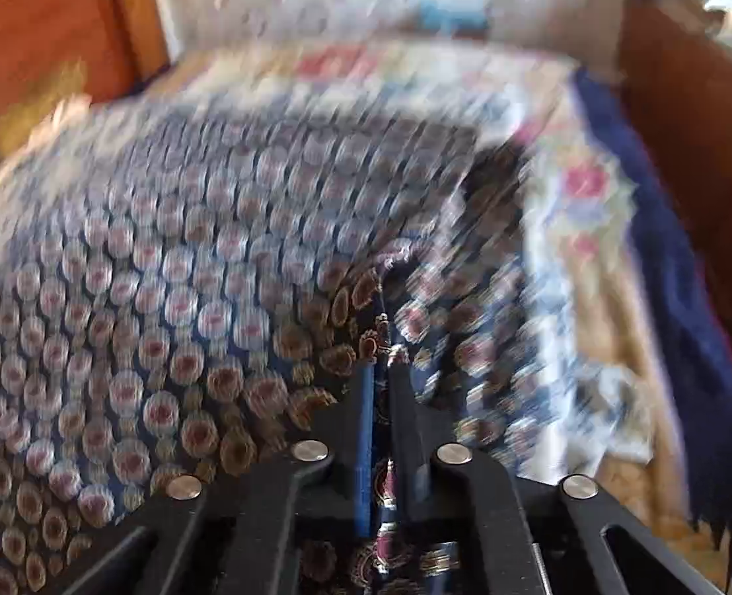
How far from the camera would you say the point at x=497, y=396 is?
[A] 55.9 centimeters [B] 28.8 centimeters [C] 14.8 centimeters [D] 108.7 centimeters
[C] 14.8 centimeters
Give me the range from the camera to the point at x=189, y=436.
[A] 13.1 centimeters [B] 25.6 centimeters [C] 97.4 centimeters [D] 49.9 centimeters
[A] 13.1 centimeters
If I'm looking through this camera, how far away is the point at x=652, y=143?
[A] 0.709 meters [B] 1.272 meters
[B] 1.272 meters
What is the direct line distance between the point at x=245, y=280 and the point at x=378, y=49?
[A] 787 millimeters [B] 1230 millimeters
[B] 1230 millimeters
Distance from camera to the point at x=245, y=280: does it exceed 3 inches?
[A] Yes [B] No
[A] Yes
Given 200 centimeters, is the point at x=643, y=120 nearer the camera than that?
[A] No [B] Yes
[B] Yes
